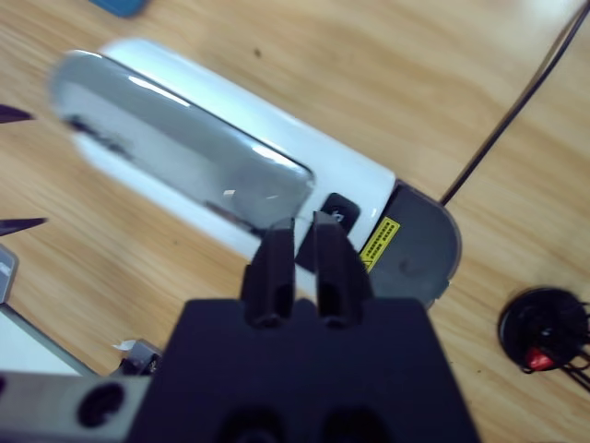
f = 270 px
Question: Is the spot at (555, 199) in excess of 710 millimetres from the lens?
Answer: No

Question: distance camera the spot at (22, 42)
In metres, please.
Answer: About 0.401 metres

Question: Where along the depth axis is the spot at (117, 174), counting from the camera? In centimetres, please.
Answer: About 18.1 centimetres

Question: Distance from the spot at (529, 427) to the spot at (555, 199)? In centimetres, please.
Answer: About 31.3 centimetres

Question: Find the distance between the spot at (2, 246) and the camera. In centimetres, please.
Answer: About 45.4 centimetres

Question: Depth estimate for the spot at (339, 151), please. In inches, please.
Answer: About 6.4 inches

